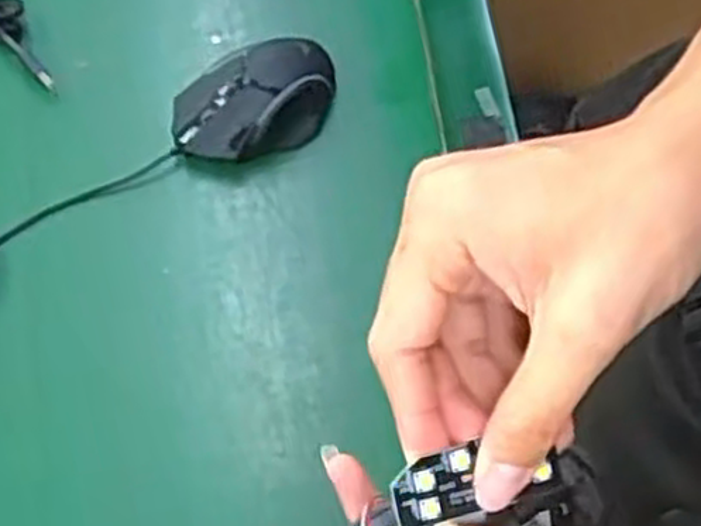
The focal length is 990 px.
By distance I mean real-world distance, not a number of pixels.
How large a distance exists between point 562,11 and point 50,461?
33.82 inches

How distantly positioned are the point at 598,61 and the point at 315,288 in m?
0.73

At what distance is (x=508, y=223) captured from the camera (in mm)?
276

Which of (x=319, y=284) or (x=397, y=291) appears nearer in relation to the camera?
(x=397, y=291)

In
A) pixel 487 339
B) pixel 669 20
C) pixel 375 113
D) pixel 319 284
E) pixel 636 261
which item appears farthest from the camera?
pixel 669 20

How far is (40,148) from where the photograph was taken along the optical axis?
66.7 cm

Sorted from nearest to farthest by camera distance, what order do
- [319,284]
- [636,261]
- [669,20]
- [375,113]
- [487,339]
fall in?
[636,261] → [487,339] → [319,284] → [375,113] → [669,20]

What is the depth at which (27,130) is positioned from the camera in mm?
673

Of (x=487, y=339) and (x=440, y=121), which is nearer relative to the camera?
(x=487, y=339)

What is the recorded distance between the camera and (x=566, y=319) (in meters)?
0.27

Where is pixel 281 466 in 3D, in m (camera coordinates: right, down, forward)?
(-0.042, 0.123, 0.583)

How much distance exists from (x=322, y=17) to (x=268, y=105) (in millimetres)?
117

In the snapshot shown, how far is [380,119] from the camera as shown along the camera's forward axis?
2.247 ft

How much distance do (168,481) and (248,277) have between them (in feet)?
0.45

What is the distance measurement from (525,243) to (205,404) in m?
0.36

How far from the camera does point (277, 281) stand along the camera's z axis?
62.4 cm

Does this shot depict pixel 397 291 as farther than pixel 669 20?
No

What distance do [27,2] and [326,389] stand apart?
13.75 inches

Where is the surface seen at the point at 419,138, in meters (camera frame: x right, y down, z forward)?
(0.046, -0.081, 0.682)

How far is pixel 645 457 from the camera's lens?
14.75 inches

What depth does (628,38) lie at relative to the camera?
121.9 centimetres

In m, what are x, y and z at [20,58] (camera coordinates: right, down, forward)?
(-0.226, -0.138, 0.687)

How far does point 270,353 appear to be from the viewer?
1.981 feet
